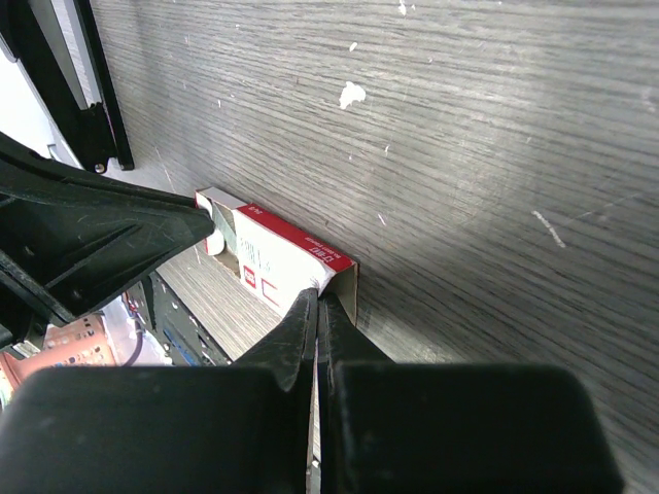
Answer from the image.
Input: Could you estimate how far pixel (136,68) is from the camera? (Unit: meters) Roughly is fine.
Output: 0.24 m
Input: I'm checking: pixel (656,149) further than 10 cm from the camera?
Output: no
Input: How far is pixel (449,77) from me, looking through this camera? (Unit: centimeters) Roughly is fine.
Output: 9 cm
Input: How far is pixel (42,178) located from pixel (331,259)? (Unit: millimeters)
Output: 130 mm
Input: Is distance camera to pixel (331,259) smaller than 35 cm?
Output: yes
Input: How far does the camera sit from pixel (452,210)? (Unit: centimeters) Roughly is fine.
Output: 10 cm
